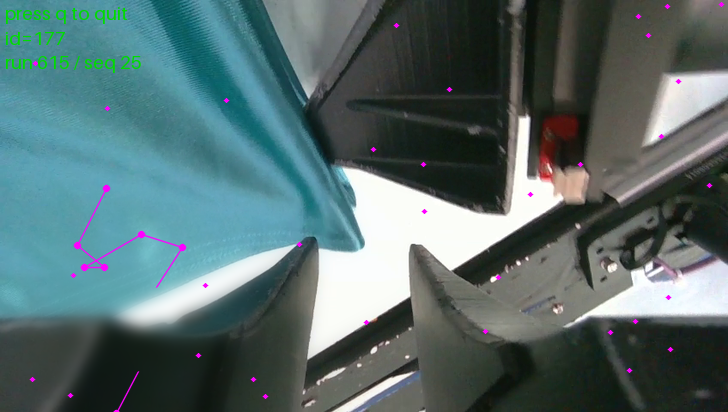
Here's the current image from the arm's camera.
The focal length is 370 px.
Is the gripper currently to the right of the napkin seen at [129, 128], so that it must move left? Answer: yes
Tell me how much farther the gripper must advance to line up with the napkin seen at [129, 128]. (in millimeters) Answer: 30 mm
